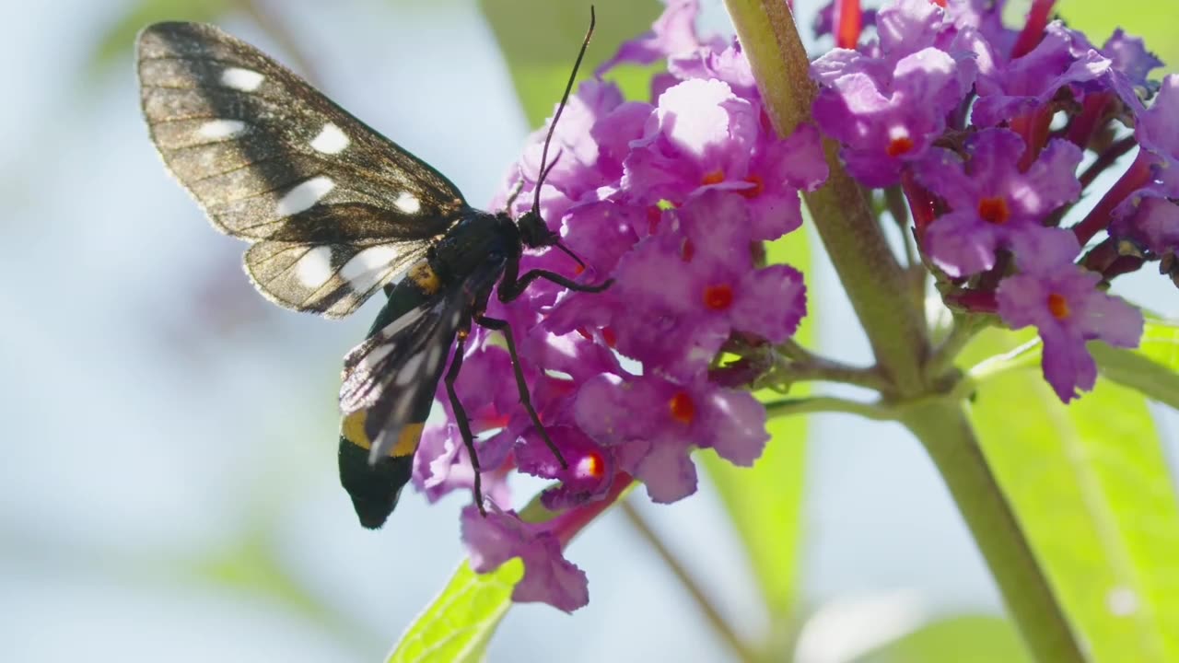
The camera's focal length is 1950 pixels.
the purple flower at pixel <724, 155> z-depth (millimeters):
89
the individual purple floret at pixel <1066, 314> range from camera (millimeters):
86
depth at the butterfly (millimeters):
101
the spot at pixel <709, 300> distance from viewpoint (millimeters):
87
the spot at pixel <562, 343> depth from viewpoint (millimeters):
91
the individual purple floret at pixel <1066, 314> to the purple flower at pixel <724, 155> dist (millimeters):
17
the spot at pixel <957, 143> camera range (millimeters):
90
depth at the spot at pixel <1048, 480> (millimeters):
120
